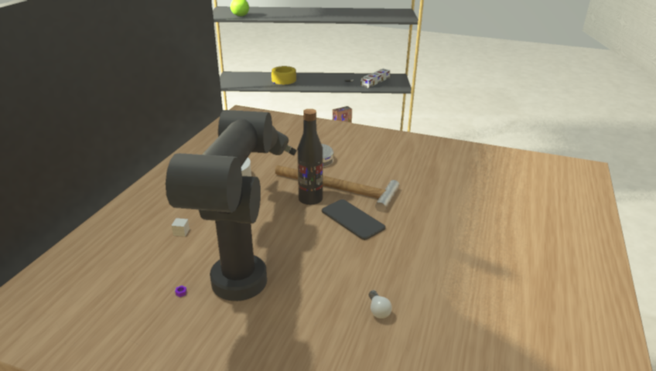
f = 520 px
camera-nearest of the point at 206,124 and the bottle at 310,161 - the bottle at 310,161
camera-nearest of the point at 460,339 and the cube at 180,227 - the point at 460,339
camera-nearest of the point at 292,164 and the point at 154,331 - the point at 154,331
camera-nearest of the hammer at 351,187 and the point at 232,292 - the point at 232,292
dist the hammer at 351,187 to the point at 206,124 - 665 mm
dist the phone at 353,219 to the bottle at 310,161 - 165 mm
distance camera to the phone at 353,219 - 1188 mm
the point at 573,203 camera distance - 1268 mm
